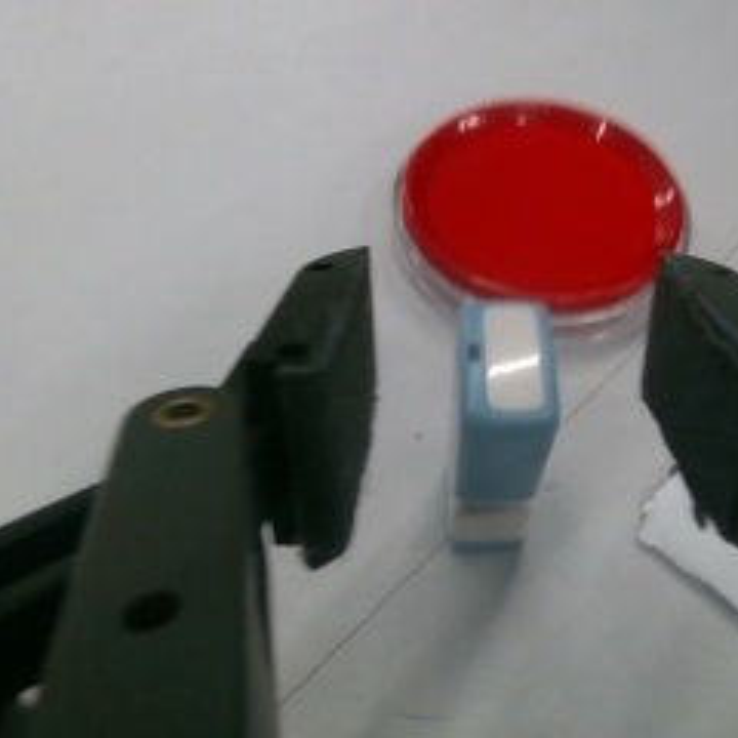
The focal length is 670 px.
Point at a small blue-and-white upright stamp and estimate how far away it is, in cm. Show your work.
Position in the image: (502, 419)
Opposite edges: (461, 424), (559, 428)
Apparent size = sqrt((559 - 461)**2 + (428 - 424)**2) = 98 px
Actual size ~ 1.4 cm
Depth = focal length * actual size / apparent size = 670 * 1.4 / 98 = 9.6 cm
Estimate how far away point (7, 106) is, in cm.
20.6
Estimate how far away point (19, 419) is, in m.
0.15
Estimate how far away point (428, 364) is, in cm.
16.4
